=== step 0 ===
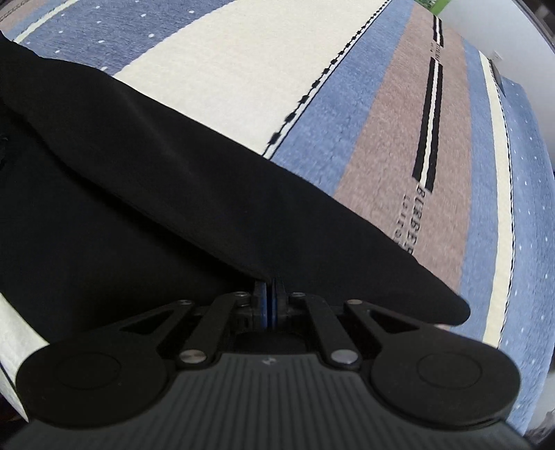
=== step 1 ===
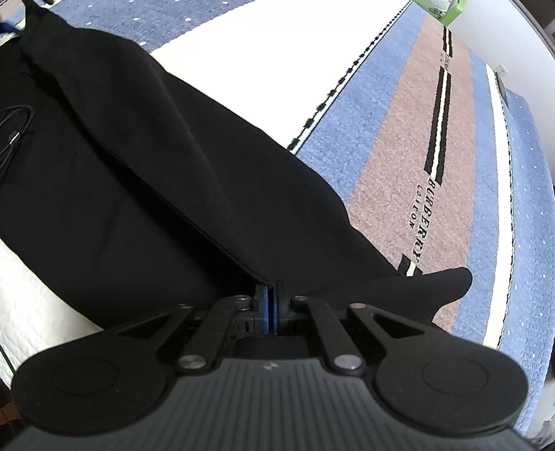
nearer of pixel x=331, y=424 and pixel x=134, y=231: Pixel x=331, y=424
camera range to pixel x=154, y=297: 16.4 centimeters
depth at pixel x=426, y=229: 29.2 centimeters
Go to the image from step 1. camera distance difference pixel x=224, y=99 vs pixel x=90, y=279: 10.9 centimeters
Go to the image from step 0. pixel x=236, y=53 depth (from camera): 29.1 centimeters
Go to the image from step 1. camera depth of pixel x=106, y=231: 16.3 centimeters
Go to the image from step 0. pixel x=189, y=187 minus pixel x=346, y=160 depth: -9.0 centimeters
